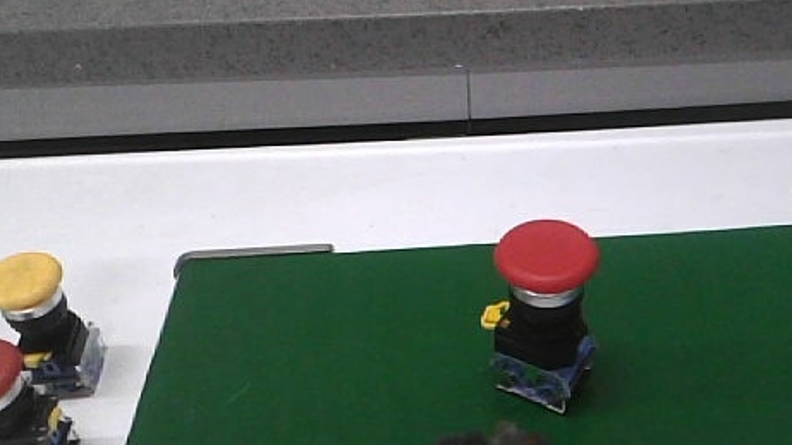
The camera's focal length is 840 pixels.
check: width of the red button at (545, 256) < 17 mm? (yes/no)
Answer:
No
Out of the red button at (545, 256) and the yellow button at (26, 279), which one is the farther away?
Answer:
The yellow button
